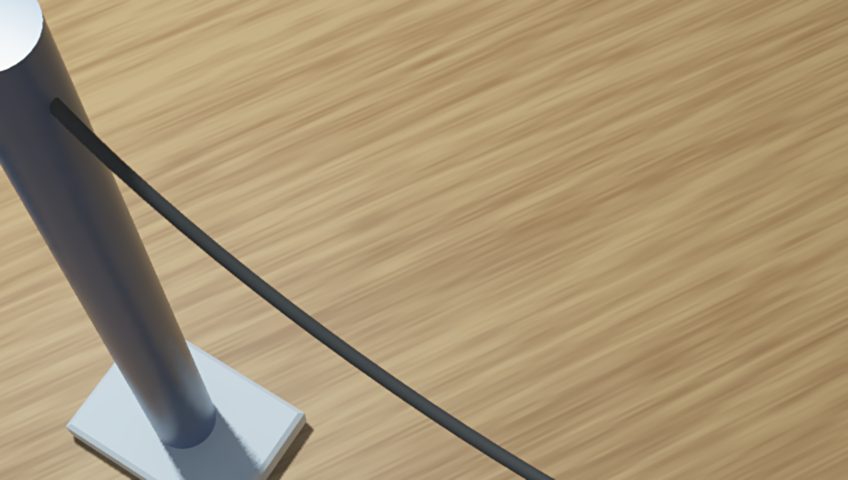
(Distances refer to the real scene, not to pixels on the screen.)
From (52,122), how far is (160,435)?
0.26 meters

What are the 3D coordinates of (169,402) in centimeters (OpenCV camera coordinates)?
(-9.9, 6.3, 56.7)

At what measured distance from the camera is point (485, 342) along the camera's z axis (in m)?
0.66

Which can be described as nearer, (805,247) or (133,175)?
(133,175)

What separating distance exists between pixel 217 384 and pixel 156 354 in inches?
4.36

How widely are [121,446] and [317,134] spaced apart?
17.9cm

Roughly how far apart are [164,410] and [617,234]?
23.0 centimetres

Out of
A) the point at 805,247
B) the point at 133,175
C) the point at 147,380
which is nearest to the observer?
the point at 133,175

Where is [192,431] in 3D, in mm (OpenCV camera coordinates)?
(-96, 80, 605)

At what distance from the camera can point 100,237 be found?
1.429ft

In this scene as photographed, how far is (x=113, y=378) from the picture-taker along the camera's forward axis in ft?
2.08

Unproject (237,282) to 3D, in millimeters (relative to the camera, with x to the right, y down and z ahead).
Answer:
(-86, 20, 670)

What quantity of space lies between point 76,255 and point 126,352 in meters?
0.08

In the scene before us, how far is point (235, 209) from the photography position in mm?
686

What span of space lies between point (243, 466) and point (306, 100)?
0.623ft

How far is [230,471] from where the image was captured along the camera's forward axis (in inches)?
24.26

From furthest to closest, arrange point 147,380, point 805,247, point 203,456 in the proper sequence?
point 805,247 > point 203,456 > point 147,380

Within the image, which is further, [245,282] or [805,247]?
[805,247]

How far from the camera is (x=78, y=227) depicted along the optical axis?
0.42m

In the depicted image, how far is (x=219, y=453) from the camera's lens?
0.62 meters

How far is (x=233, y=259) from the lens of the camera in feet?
1.30

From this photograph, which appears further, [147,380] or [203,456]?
[203,456]

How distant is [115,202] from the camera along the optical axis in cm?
43.3
